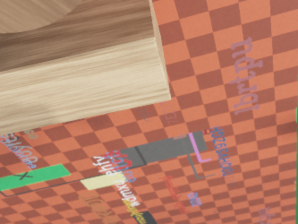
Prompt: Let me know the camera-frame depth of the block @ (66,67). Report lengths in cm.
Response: About 18.6 centimeters.

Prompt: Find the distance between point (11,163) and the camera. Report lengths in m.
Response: Point (11,163) sits about 0.325 meters away.

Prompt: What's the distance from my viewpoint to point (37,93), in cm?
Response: 19.8 centimeters from the camera.

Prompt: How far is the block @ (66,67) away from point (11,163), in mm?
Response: Around 164 millimeters, point to point.

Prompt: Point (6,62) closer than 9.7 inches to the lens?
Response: yes

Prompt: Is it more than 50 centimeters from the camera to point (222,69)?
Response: no

